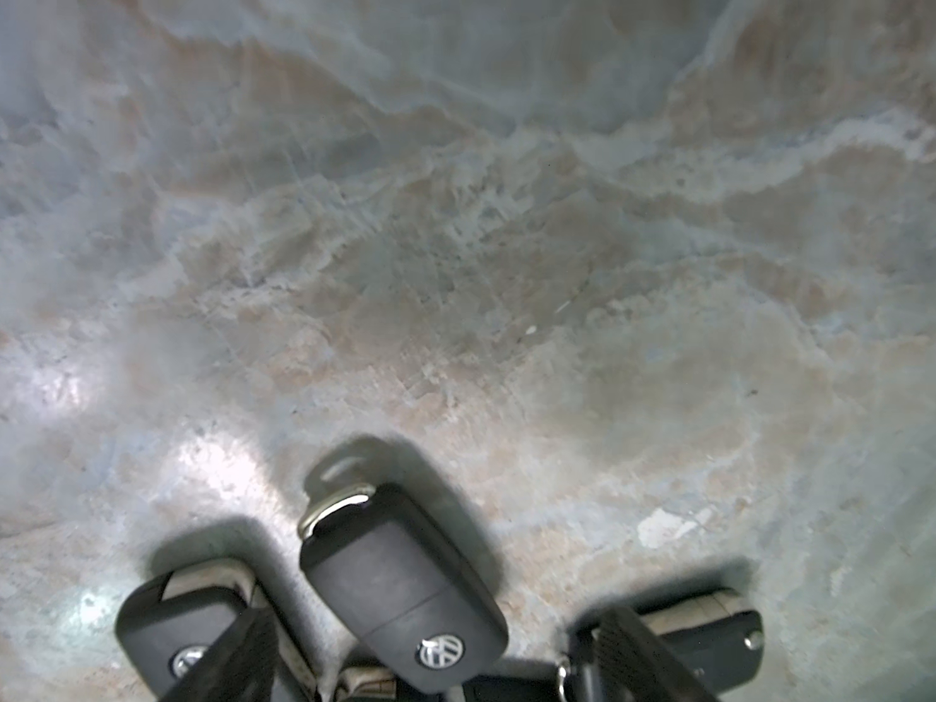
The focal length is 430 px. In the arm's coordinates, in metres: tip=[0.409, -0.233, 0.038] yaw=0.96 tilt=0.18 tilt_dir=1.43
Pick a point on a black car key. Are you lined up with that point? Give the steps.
Black car key: pixel (387, 572)
Where the gripper would land: (424, 575)
Error right in the picture ≈ -0.008 m
Error up in the picture ≈ 0.001 m
Picture right, in the arm's axes = (cos(yaw), sin(yaw)) = (cos(0.96), sin(0.96)) = (0.574, 0.819)
Picture up, in the arm's axes = (-sin(yaw), cos(yaw)) = (-0.819, 0.574)
Move = error right × picture right + error up × picture up = -0.008 × (0.574, 0.819) + 0.001 × (-0.819, 0.574) = (-0.005, -0.006) m
New position = tip + move = (0.409, -0.233) + (-0.005, -0.006) = (0.404, -0.239) m
Distance to move = √((-0.005)² + (-0.006)²) = 0.008 m
Lined up (within 0.02 m)? 0.008 < 0.02, so yes
